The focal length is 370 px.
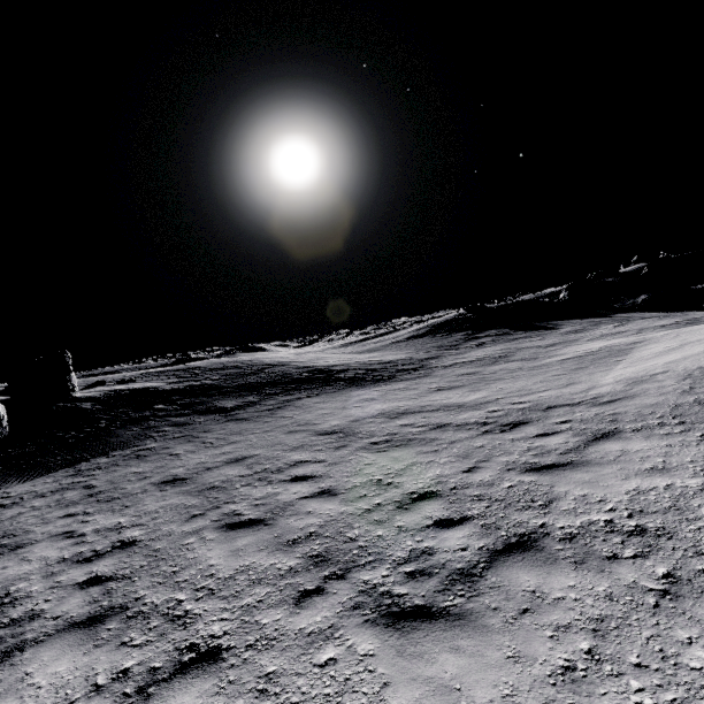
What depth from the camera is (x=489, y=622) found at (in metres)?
3.71

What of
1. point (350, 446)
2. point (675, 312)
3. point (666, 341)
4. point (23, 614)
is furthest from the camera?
point (675, 312)

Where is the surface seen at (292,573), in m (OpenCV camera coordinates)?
(-0.85, 3.16, 5.23)

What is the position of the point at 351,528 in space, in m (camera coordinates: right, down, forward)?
(-0.02, 2.95, 6.12)

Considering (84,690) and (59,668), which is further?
(59,668)

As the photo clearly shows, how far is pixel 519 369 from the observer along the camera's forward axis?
54.0 feet

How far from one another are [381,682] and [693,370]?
1132cm

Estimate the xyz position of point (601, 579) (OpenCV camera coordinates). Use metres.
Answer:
(2.63, 2.41, 3.91)

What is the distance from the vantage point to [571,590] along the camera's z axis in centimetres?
386

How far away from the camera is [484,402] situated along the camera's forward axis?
12316 mm

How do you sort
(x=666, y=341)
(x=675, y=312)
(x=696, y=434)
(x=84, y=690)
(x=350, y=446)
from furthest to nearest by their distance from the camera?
(x=675, y=312), (x=666, y=341), (x=350, y=446), (x=696, y=434), (x=84, y=690)

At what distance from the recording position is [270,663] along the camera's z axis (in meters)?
3.77

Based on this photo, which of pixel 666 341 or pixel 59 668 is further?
pixel 666 341

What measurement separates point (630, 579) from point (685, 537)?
990 mm

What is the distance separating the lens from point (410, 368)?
2162 centimetres

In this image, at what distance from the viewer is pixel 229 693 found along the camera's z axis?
3512 mm

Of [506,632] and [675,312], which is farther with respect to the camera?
[675,312]

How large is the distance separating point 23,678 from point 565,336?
26529 mm

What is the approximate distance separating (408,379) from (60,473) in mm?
14677

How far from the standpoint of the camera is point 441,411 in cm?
1234

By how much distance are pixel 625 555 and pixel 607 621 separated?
104cm

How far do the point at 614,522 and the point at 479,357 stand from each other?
57.4 feet

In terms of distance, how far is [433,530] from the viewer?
5602 mm
